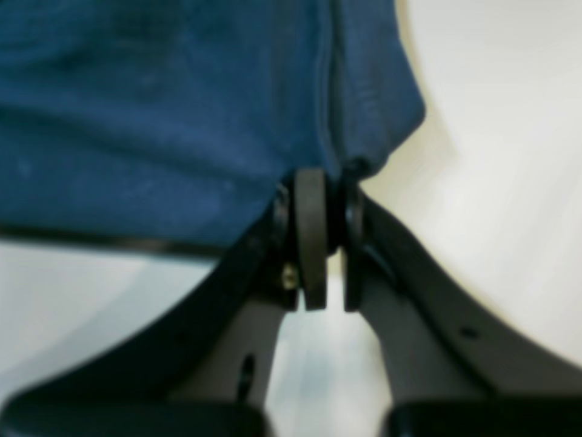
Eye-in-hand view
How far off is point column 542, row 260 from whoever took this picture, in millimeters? 142
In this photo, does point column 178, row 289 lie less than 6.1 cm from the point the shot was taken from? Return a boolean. false
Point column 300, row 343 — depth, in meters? 0.149
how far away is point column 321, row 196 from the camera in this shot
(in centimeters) 9.7
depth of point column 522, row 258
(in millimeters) 142
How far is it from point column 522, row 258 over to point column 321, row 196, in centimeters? 11.1
